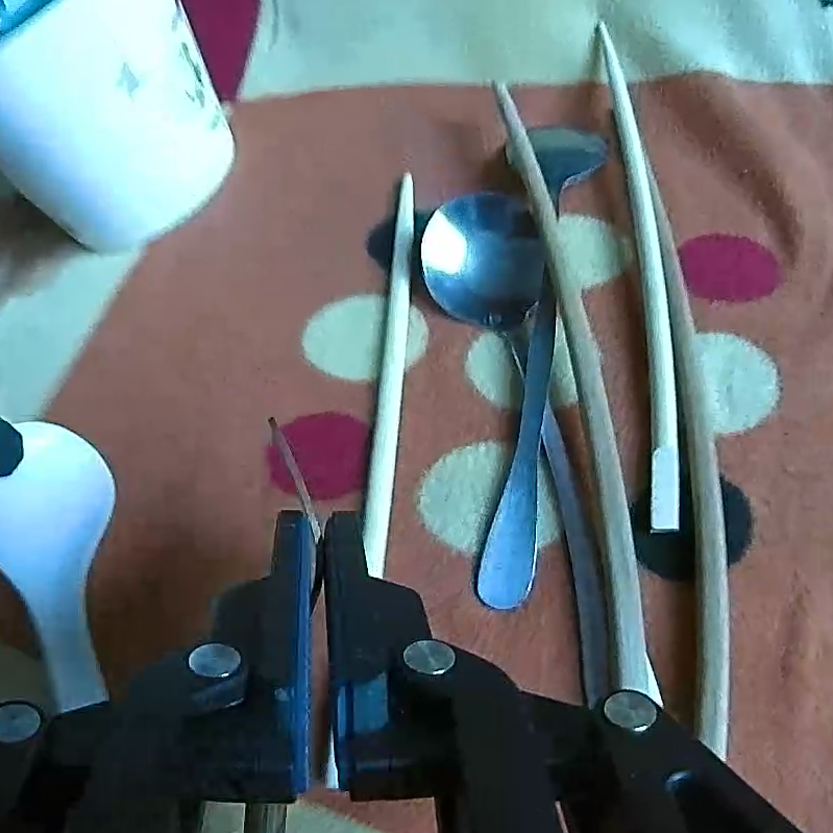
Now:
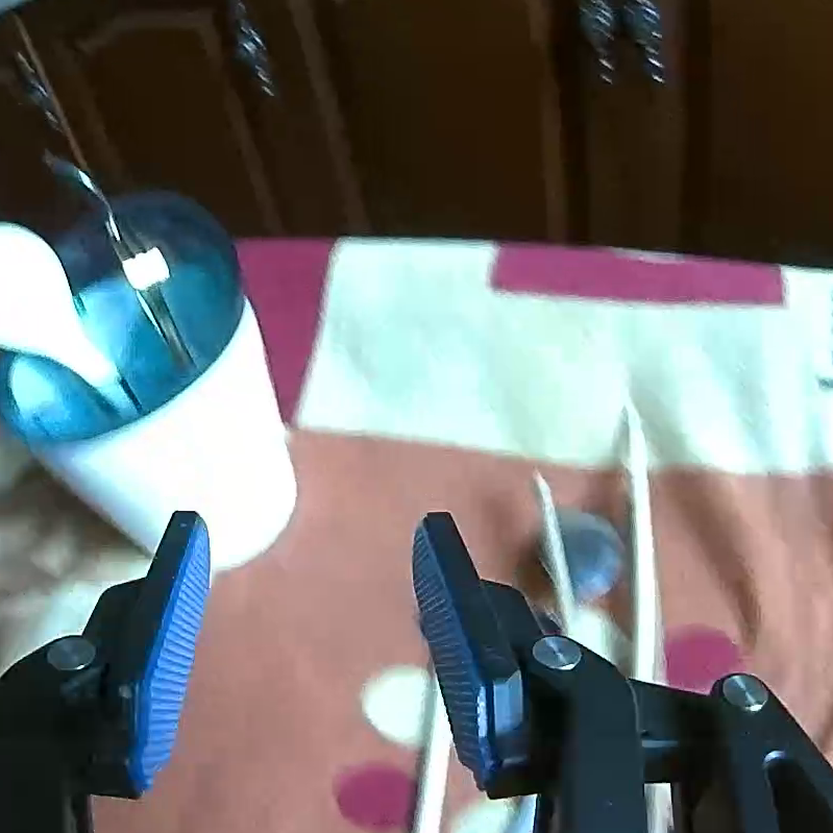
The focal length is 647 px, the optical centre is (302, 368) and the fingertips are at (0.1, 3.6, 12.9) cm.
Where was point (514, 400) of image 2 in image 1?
[468, 33]
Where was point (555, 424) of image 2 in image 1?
[516, 49]
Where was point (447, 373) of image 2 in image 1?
[393, 20]
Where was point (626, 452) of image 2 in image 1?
[601, 65]
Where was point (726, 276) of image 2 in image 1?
out of view
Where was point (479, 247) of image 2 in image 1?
out of view
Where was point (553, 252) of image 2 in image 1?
out of view
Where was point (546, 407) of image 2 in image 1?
[505, 33]
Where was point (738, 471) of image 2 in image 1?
[738, 76]
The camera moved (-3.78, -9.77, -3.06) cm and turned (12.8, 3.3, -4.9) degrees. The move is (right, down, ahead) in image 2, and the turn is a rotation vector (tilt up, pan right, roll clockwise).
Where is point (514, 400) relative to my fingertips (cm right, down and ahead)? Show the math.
Same point in image 1: (468, 33)
Lens distortion: too large to triangulate
Depth by eye ≈ 30.8 cm
Right of the camera ≈ 10.5 cm
Down from the camera ≈ 1.6 cm
Offset = (right, down, depth) - fingertips = (10.5, 1.6, 30.8) - (0.1, 3.6, 12.9) = (10.4, -2.0, 17.9) cm
Between the fingers? no
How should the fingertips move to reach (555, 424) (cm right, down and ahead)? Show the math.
Same point in image 1: (516, 49)
Lens distortion: too large to triangulate
Depth by eye ≈ 29.5 cm
Right of the camera ≈ 12.2 cm
Down from the camera ≈ 2.7 cm
Offset = (right, down, depth) - fingertips = (12.2, 2.7, 29.5) - (0.1, 3.6, 12.9) = (12.1, -0.9, 16.6) cm
Between the fingers? no
